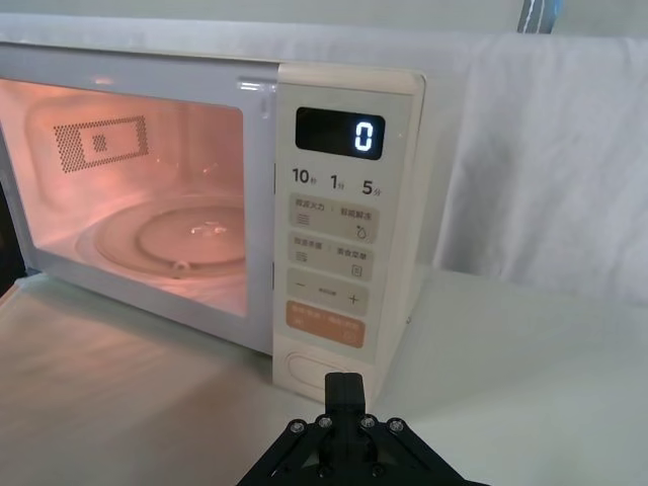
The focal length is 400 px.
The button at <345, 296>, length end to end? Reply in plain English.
Approximately 60 millimetres.
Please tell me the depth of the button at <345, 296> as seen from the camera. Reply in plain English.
It's roughly 274 millimetres from the lens.
